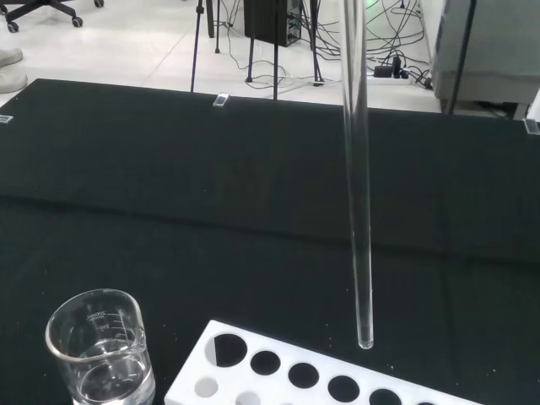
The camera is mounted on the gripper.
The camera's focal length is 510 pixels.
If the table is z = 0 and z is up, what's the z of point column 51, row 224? It's 0.0 centimeters up.
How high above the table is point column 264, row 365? Its height is 7.4 centimeters.
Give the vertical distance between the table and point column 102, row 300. Its height is 8.7 centimeters.
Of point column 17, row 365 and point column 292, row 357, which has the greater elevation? Point column 292, row 357 is higher.
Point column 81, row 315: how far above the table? Its height is 8.0 centimeters.
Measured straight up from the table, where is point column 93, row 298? It's 9.1 centimeters up.
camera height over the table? It's 40.4 centimeters up.
